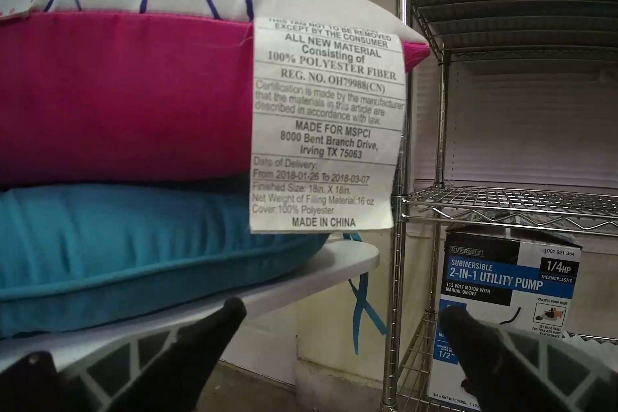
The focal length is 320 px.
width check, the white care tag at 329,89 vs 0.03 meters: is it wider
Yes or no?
yes
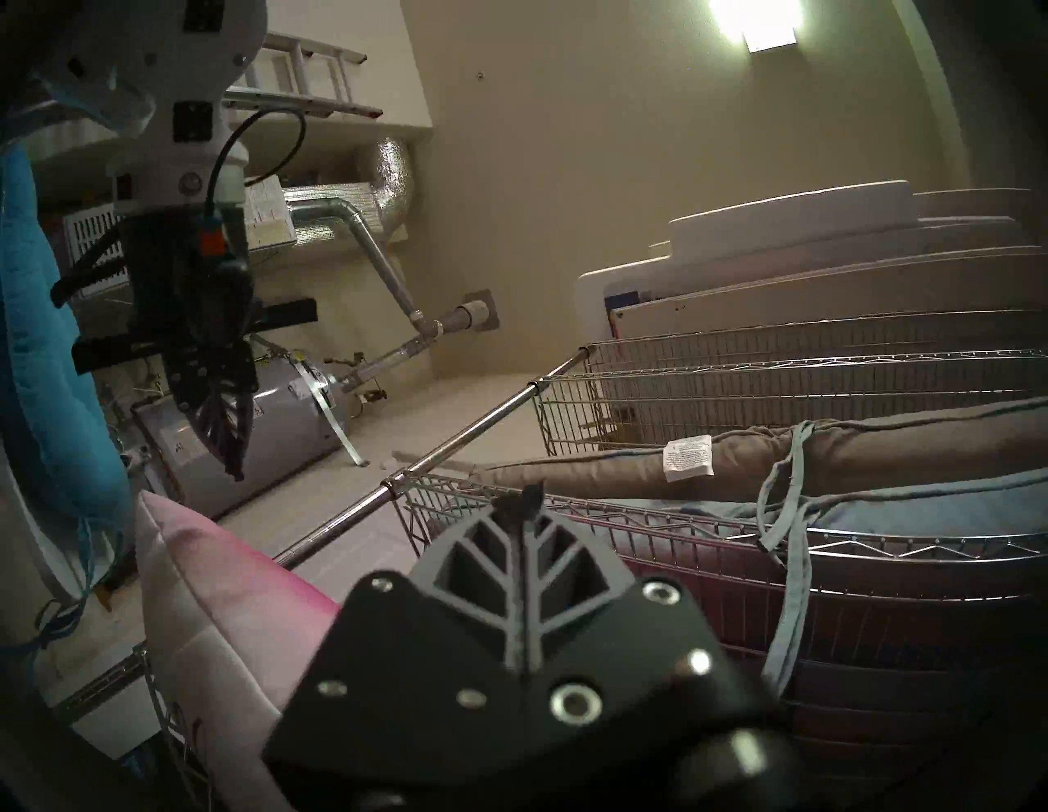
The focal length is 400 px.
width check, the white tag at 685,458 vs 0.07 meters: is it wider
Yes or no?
no
